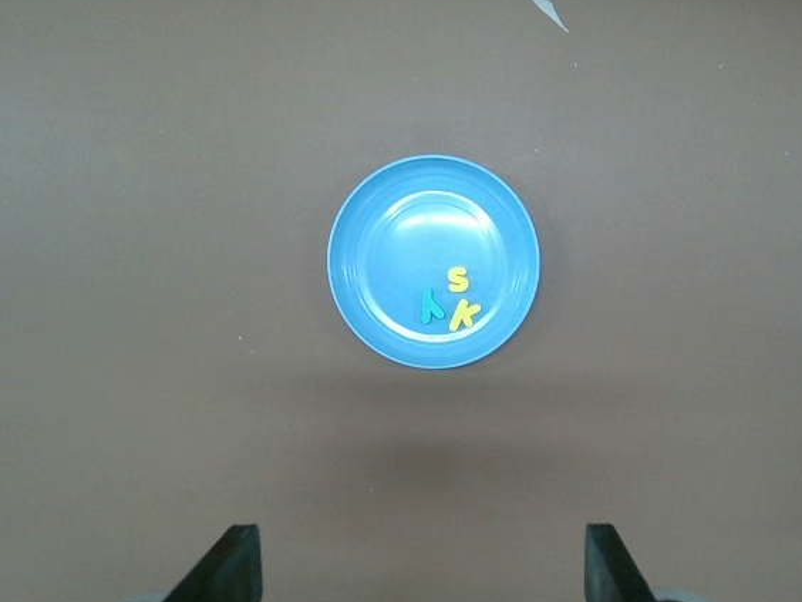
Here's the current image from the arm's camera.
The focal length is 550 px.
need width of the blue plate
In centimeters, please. 19.9 cm
